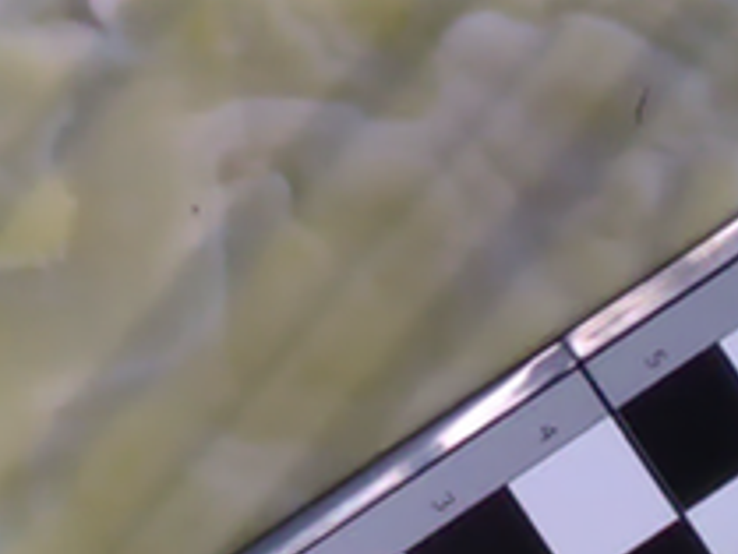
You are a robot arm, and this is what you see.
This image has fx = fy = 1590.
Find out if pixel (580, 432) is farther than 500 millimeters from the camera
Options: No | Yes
No
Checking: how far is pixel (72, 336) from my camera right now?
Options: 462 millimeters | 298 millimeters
298 millimeters
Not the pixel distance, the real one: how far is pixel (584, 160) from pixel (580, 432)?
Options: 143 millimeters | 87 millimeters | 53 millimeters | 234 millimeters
53 millimeters
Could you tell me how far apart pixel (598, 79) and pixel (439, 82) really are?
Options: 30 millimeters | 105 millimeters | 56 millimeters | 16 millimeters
30 millimeters
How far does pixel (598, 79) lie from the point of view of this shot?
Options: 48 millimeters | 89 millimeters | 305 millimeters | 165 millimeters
305 millimeters
